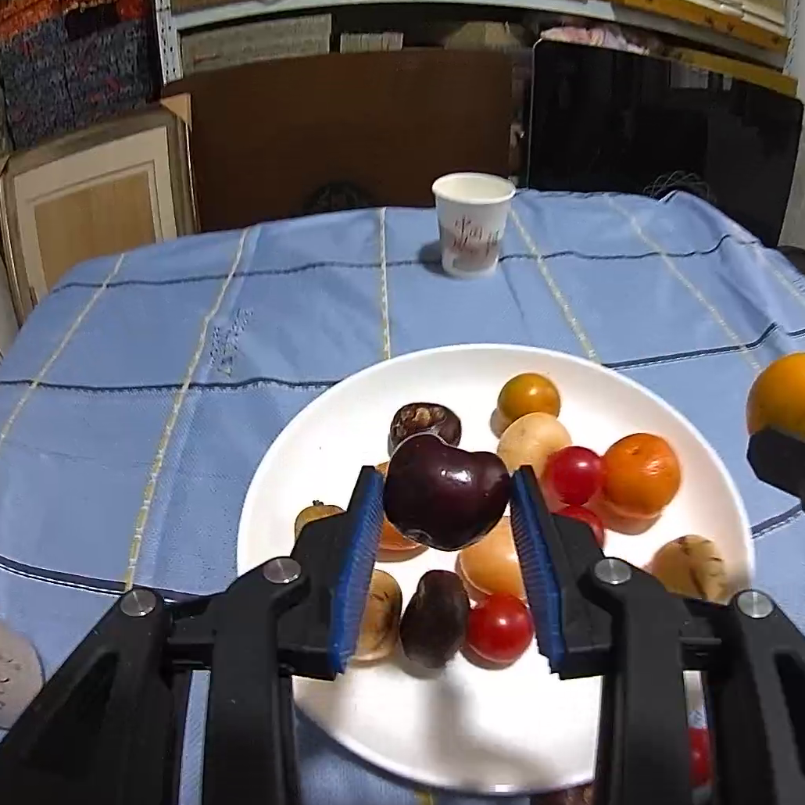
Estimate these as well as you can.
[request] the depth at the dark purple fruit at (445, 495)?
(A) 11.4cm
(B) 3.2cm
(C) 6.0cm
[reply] A
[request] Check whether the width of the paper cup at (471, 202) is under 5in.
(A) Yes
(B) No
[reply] A
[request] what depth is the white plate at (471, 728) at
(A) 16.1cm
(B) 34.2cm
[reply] A
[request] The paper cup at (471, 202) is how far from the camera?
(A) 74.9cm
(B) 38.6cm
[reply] B
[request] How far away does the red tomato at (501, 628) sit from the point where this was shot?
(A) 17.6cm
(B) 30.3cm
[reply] A
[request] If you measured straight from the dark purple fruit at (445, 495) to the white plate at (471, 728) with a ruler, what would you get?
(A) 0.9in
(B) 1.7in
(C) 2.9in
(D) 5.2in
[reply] D
